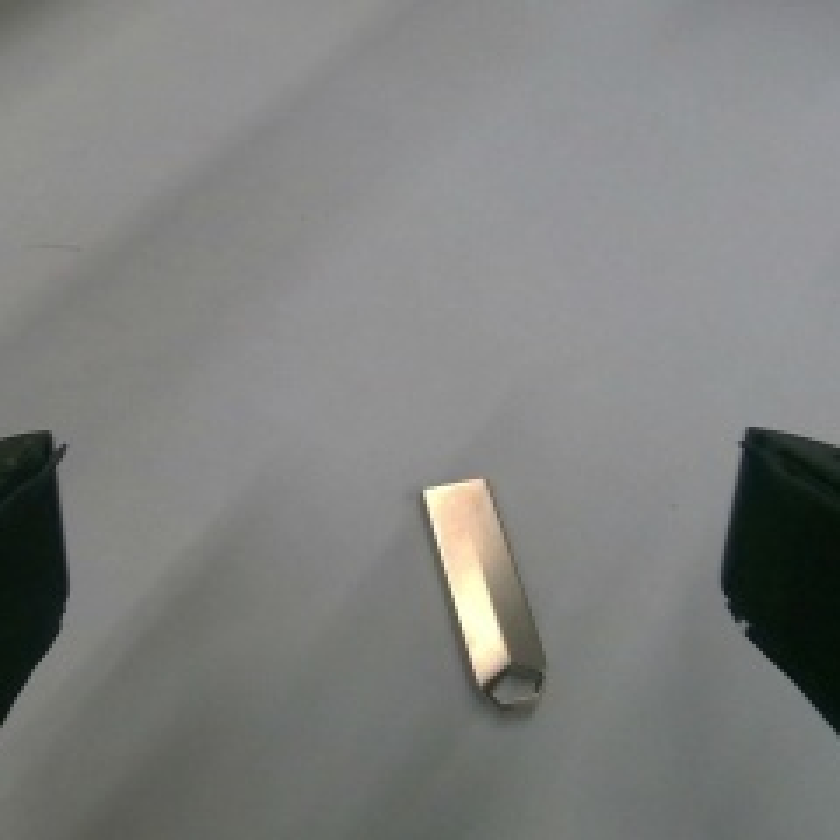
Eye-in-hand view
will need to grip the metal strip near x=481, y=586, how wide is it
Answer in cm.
1.2cm
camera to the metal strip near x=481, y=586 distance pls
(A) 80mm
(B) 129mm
B
